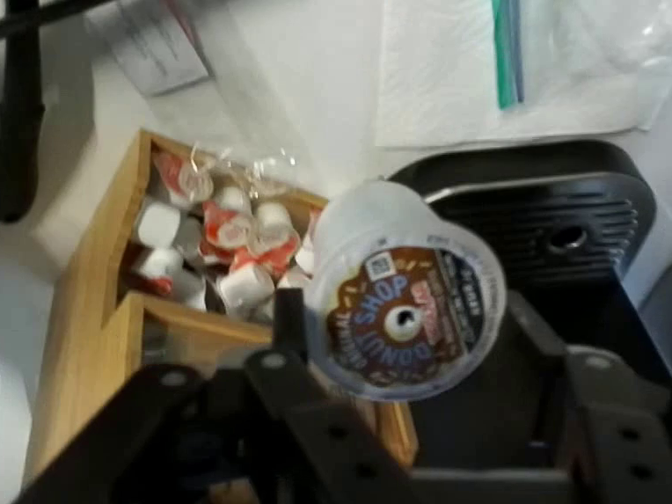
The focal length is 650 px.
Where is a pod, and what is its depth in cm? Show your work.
Pixel: (400, 293)
Opposite edges: (312, 277), (504, 315)
Span in pixels = sqrt((504 - 312)^2 + (315 - 277)^2) = 196 px
True span: about 4.8 cm
Depth = focal length * true span / span in pixels = 650 * 4.8 / 196 = 15.9 cm
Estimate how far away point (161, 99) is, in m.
0.385
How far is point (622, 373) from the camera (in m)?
0.124
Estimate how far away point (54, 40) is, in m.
0.351
